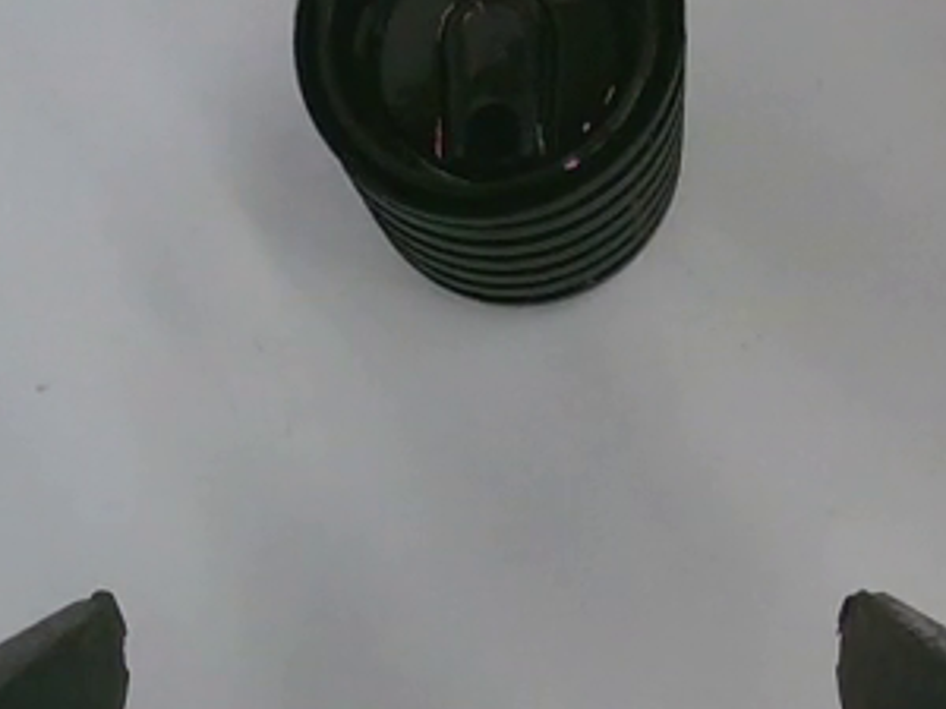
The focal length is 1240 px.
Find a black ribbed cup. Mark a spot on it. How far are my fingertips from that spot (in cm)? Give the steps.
Where the fingertips would meet: at (475, 629), depth ≈ 14.9 cm
Black ribbed cup: at (490, 7), depth ≈ 30.3 cm
Forward = object depth − fingertip depth = 30.3 − 14.9 = 15.4 cm
Right of the fingertips ≈ 0.2 cm
Down from the fingertips ≈ -13.5 cm
Distance = √(forward² + right² + down²) = √(15.4² + 0.2² + (-13.5)²) = 20.5 cm
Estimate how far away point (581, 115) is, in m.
0.30
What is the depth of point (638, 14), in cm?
28.5
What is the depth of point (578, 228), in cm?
30.3
